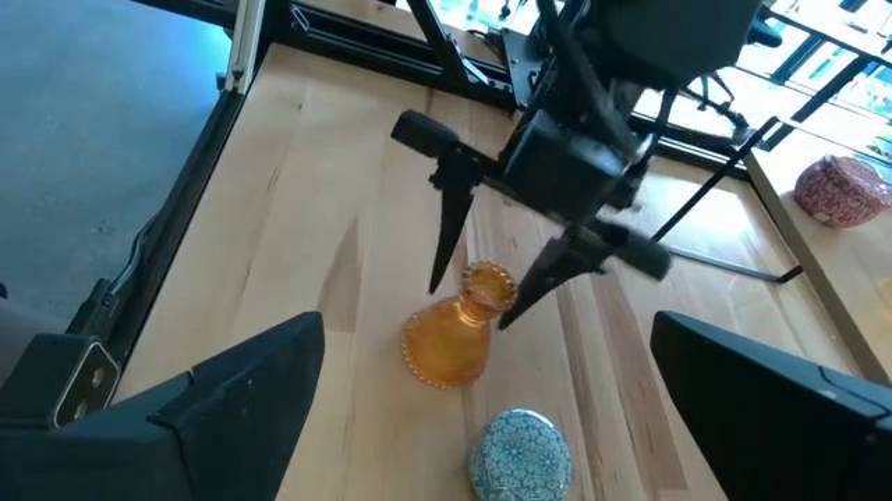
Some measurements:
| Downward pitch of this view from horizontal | 48 degrees |
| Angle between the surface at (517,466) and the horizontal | 6 degrees |
